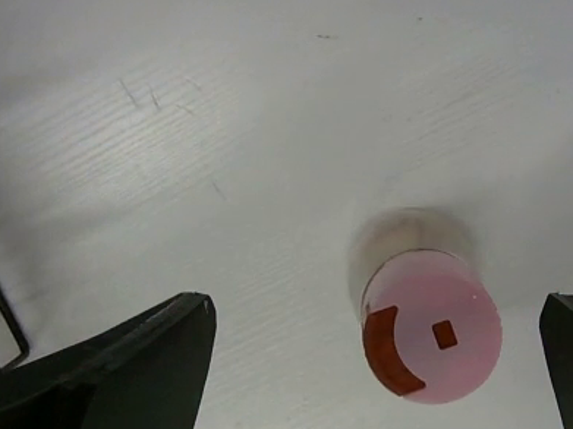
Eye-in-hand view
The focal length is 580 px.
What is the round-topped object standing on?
It's standing on a white, lightly scratched surface.

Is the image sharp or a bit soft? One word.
Soft

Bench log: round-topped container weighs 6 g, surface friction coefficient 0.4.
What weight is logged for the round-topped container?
The container's logged weight is 6 g.

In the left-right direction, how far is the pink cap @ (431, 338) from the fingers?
It's 0.019 meters to the right.

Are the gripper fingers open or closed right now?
The gripper is open, with a wide gap between its two fingers.

